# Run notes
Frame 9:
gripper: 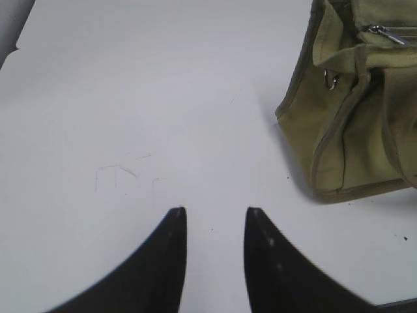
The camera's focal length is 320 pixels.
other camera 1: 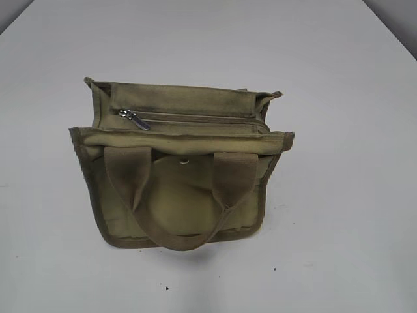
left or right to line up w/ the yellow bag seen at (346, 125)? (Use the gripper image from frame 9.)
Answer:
Right.
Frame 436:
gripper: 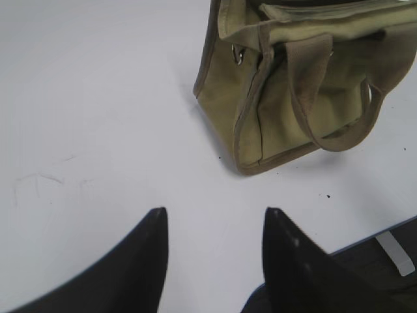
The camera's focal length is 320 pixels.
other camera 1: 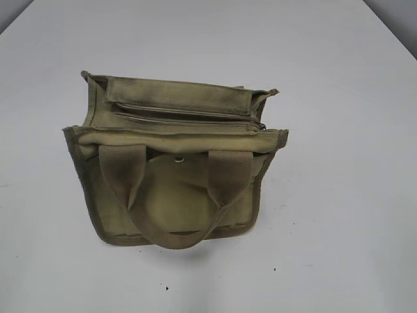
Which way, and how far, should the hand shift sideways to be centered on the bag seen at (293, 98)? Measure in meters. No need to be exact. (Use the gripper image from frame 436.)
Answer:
0.08 m to the right.
